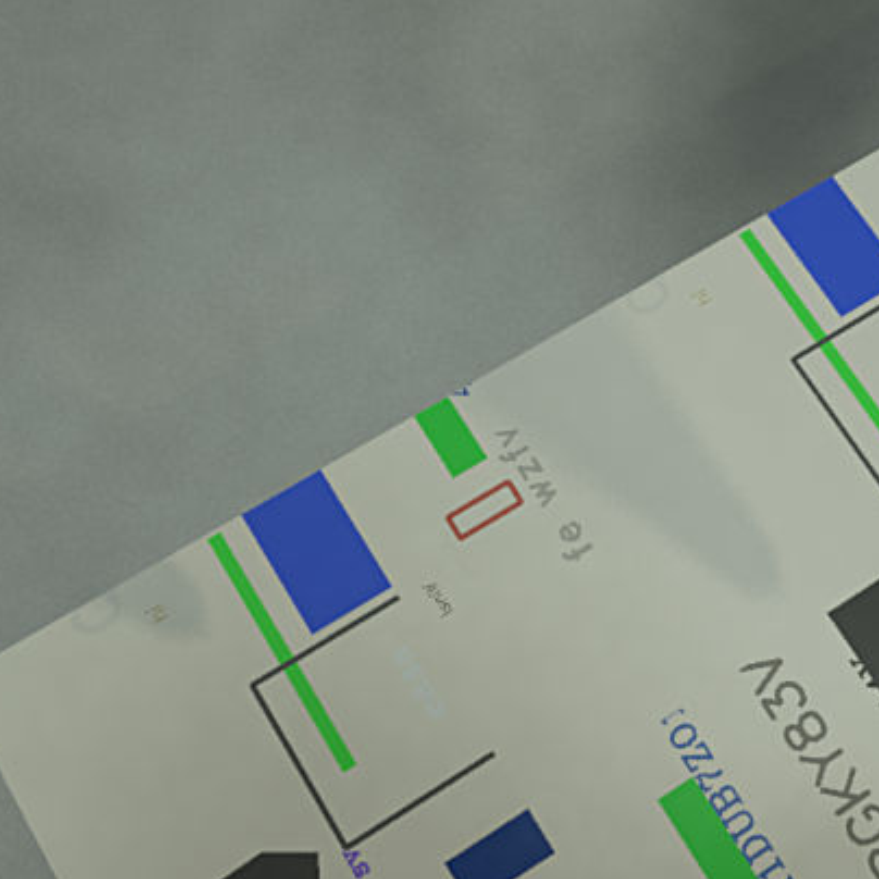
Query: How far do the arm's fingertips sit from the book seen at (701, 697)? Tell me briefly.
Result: The fingertips are 4.1cm from the book seen at (701, 697).
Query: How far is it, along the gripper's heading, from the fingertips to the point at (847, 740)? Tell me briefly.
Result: The point at (847, 740): 3.9cm.
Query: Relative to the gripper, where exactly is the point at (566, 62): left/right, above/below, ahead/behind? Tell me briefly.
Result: Looks like 1.4cm to the left, 12.0cm up and 11.0cm forward.
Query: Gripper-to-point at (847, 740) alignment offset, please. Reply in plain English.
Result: 2.9cm to the right and 0.1cm up to line up with the point at (847, 740).
